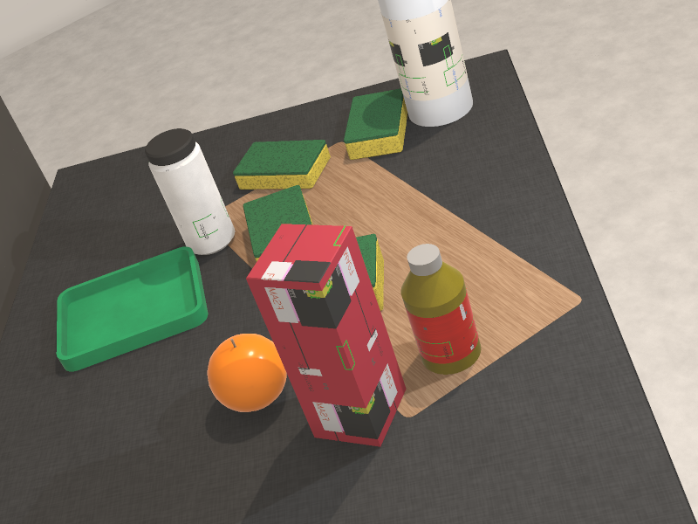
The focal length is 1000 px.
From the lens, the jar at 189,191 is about 46 inches away.
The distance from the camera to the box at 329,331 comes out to 33 inches.
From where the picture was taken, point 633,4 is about 106 inches away.
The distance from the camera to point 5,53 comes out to 144 inches.
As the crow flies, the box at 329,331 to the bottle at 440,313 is 5 inches.
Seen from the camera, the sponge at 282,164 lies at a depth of 51 inches.
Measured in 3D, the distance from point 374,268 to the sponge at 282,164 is 11 inches.
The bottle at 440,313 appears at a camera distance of 36 inches.
